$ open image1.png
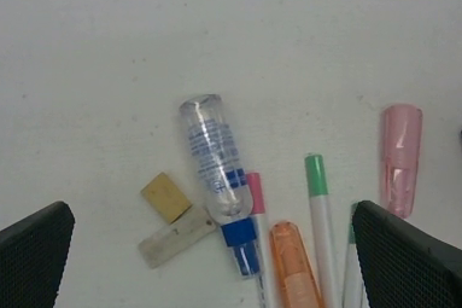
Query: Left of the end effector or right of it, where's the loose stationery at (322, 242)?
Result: right
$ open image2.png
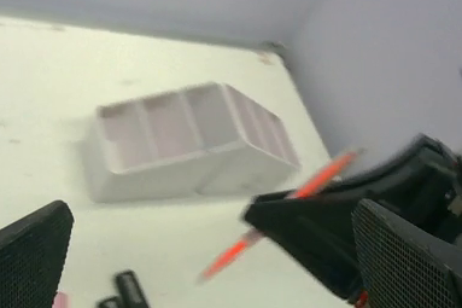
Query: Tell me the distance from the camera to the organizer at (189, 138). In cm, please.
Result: 56.2 cm
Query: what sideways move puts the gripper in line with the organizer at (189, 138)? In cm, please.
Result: left by 4.1 cm
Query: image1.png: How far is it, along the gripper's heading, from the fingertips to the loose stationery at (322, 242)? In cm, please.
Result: 10.1 cm
